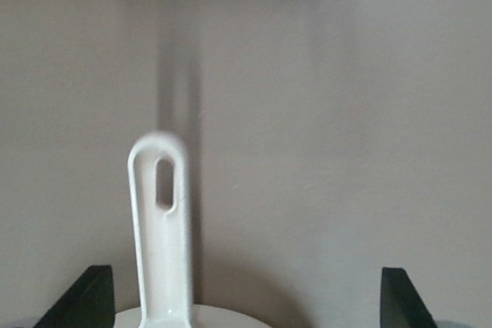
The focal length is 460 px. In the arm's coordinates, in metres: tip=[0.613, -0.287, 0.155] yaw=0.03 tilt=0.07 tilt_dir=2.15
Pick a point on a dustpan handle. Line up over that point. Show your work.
Dustpan handle: at (161, 225)
Spot straight below the gripper: (269, 201)
Error right in the picture ~ -0.074 m
Error up in the picture ~ -0.013 m
Picture right, in the arm's axes = (cos(yaw), sin(yaw)) = (cos(0.03), sin(0.03)) = (1.000, 0.030)
Picture up, in the arm's axes = (-sin(yaw), cos(yaw)) = (-0.030, 1.000)
Move = error right * picture right + error up * picture up = -0.074 * (1.000, 0.030) + (-0.013) * (-0.030, 1.000) = (-0.074, -0.015) m
New position = tip + move = (0.613, -0.287) + (-0.074, -0.015) = (0.539, -0.302) m
Distance to move = sqrt((-0.074)**2 + (-0.015)**2) = 0.076 m
Lined up before the move (within 0.02 m)? 0.076 >= 0.02, so no
